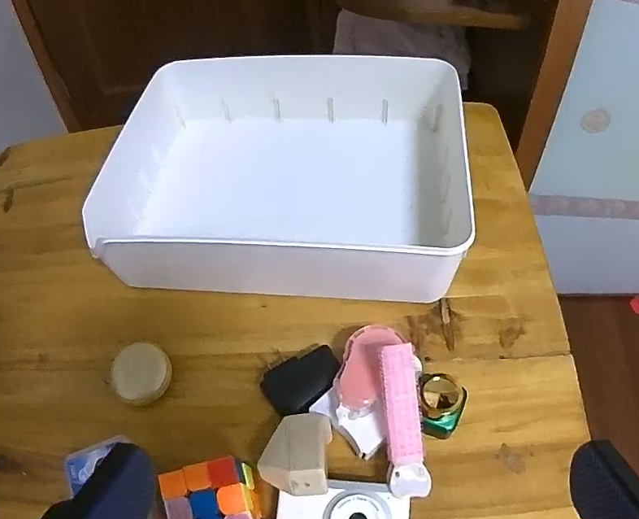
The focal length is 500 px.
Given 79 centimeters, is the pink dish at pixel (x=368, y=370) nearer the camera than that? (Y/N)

Y

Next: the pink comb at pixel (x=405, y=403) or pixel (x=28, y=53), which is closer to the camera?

pink comb at pixel (x=405, y=403)

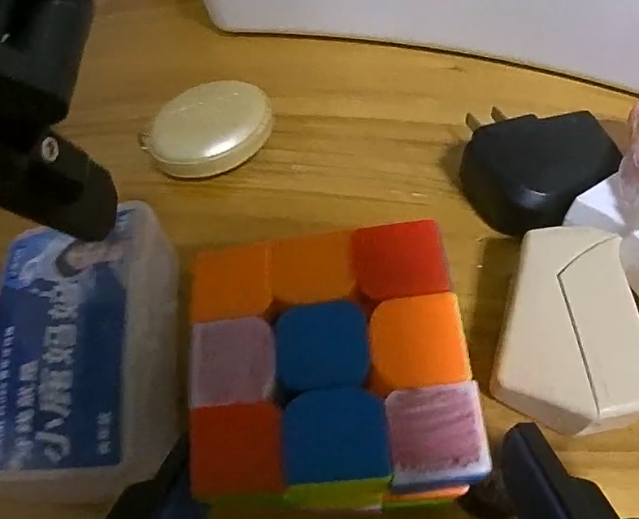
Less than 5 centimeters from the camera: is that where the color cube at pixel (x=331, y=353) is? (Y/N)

N

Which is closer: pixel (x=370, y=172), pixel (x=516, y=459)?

pixel (x=516, y=459)

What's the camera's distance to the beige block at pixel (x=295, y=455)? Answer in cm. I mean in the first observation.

29.6

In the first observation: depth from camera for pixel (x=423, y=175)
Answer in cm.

48.0

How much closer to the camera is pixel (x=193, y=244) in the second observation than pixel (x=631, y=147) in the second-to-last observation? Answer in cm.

53.4

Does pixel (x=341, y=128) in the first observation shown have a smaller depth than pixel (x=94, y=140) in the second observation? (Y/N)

N

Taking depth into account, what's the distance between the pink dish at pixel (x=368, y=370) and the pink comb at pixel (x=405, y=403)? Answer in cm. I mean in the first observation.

4.0

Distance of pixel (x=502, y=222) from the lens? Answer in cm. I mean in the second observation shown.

16.0

